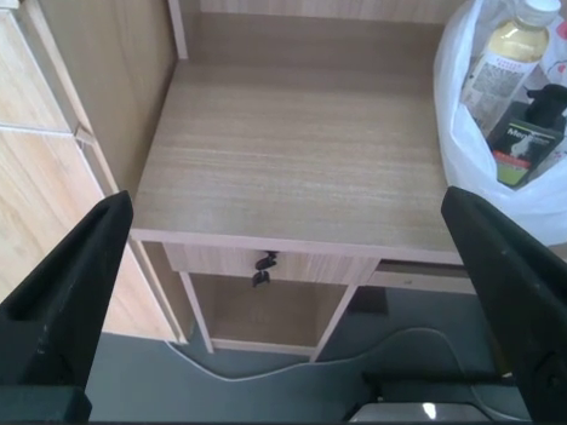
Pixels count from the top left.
In this picture, how far from the camera is point (24, 195)? No need to be exact. Answer: Point (24, 195) sits 0.50 m from the camera.
Verify: point (24, 113) has smaller depth from the camera than point (351, 165). True or false? Answer: true
How far does the camera sit from point (442, 316)? No need to be exact. Answer: Seen from the camera, point (442, 316) lies at a depth of 1.21 m.
Say the depth of point (532, 30). No need to be exact. Answer: The estimated depth of point (532, 30) from the camera is 0.48 m.
Tell me how far into the scene point (269, 378) sits, measured from the camera. No need to be exact. Answer: Point (269, 378) appears at a camera distance of 1.06 m.
In the actual world, point (532, 30) is how far from point (351, 165)? No need to be exact. Answer: The estimated distance from point (351, 165) to point (532, 30) is 0.25 m.
Depth to point (244, 414), please. No need to be exact. Answer: Relative to the camera, point (244, 414) sits at a depth of 1.02 m.
